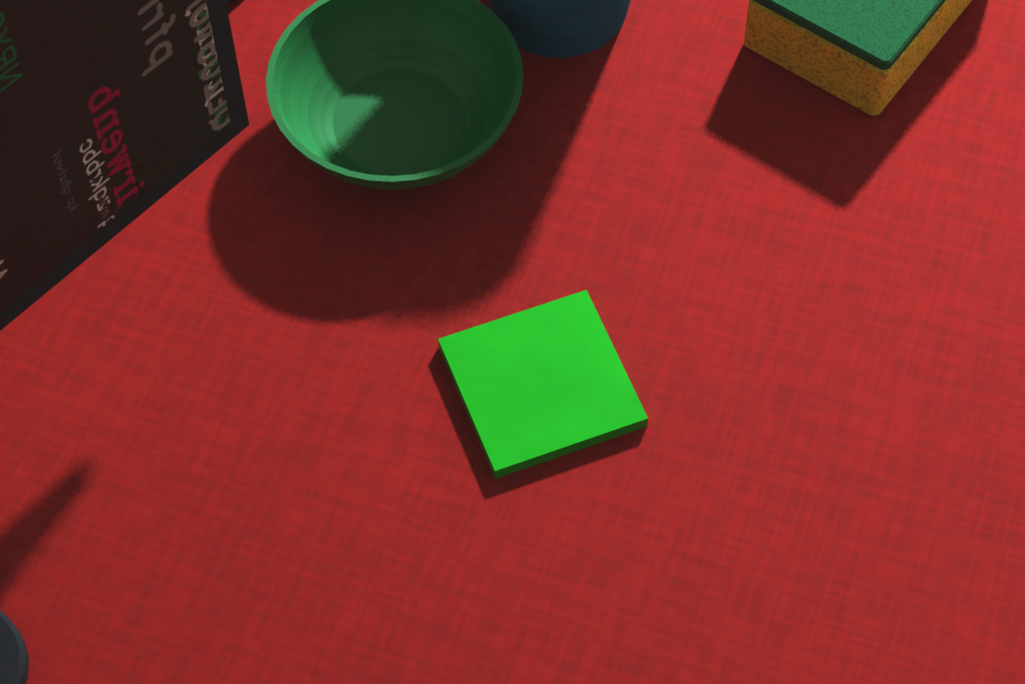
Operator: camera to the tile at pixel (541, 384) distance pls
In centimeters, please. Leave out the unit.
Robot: 86
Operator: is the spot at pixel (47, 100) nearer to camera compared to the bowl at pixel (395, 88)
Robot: yep
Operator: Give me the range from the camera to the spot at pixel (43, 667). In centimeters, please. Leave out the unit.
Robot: 80
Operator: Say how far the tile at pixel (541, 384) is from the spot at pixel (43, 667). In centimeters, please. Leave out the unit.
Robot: 22
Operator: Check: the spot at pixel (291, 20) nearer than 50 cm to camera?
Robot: nope
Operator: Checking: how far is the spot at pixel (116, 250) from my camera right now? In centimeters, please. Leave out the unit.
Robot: 90
